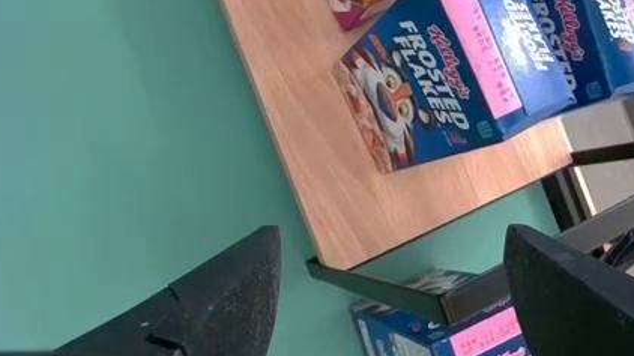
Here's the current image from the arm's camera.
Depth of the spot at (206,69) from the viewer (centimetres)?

33 cm

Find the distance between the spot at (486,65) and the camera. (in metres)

0.19 m

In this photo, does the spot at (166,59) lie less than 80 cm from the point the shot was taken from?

yes

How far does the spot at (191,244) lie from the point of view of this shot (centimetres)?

32 cm

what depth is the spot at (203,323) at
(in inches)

3 in

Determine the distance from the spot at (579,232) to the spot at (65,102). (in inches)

11 in

